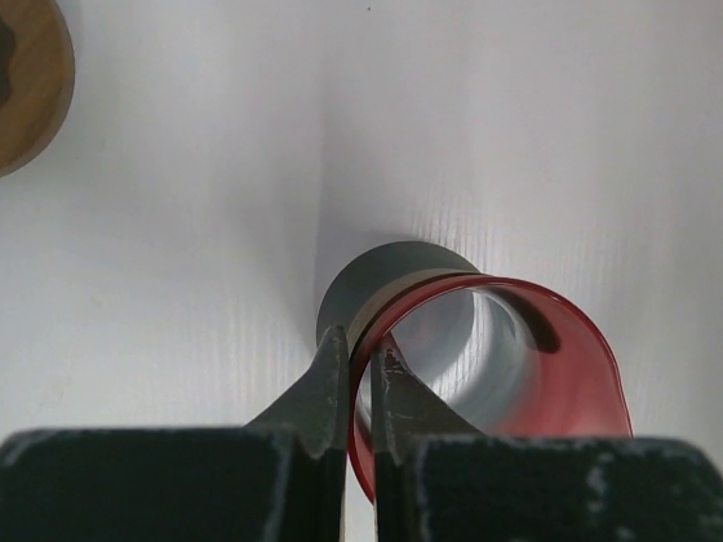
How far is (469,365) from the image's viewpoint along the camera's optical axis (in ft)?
0.842

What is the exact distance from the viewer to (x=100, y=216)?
8.87 inches

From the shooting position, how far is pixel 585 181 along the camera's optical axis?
26.7 cm

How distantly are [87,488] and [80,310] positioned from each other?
22.6 cm

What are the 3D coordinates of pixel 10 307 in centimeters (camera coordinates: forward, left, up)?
(22.4, 15.6, -1.6)

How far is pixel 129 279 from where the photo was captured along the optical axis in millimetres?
231

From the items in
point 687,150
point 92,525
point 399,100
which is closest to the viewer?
point 92,525

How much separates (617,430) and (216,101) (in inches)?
8.07

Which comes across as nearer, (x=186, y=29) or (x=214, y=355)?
(x=186, y=29)

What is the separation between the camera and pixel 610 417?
0.154 meters

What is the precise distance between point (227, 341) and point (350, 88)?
0.133 m

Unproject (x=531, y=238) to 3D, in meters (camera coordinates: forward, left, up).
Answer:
(0.266, -0.090, 0.017)

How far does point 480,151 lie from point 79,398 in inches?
8.93

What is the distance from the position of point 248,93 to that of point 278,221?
5.9 centimetres

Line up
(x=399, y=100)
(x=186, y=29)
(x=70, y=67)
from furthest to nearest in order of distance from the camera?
(x=399, y=100) → (x=186, y=29) → (x=70, y=67)

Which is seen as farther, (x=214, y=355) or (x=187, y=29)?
(x=214, y=355)

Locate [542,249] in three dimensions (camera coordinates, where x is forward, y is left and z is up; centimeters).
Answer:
(26.8, -9.7, 1.1)

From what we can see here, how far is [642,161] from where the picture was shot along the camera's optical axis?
271 millimetres

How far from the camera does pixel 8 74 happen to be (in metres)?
0.191

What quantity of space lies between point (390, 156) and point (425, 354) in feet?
0.327

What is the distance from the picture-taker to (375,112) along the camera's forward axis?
0.792 feet

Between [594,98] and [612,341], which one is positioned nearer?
[594,98]

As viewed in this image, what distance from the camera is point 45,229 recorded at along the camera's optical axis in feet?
0.728
